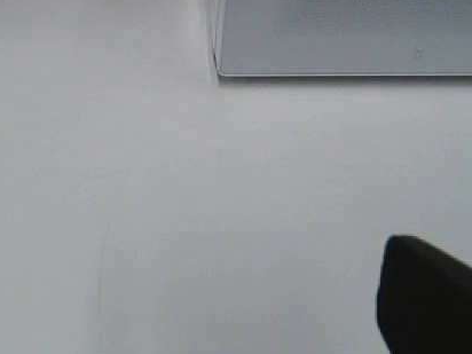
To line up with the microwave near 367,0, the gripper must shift right.
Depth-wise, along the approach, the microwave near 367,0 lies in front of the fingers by 37.8 centimeters.
